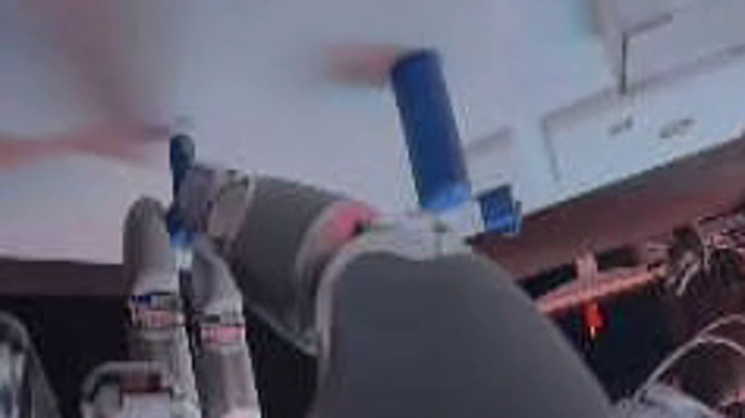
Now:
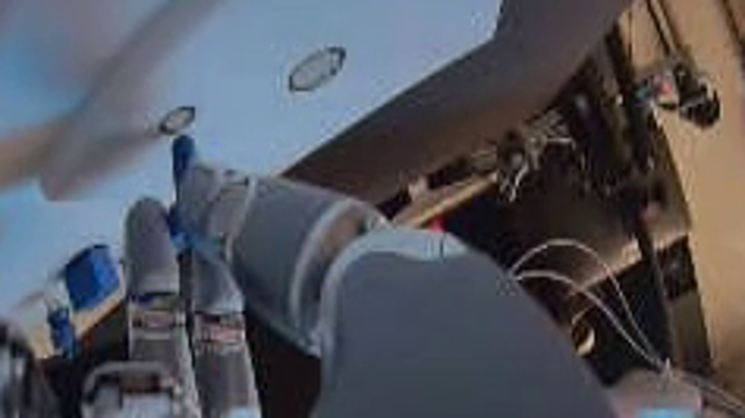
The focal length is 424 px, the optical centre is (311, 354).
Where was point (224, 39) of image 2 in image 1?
[665, 97]
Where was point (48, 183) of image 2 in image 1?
[549, 128]
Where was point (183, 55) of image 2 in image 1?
[650, 96]
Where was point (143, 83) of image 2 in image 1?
[630, 101]
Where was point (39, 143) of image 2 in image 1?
[577, 103]
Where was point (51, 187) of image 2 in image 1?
[547, 131]
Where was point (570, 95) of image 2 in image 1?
out of view
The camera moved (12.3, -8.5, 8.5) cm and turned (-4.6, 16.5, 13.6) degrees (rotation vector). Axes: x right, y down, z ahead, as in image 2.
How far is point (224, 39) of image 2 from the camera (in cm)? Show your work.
Same point in image 1: (665, 97)
Lens distortion: too large to triangulate
Depth ≈ 10.1 cm
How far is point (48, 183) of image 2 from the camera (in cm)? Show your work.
Same point in image 1: (549, 128)
Lens distortion: too large to triangulate
Depth ≈ 11.6 cm
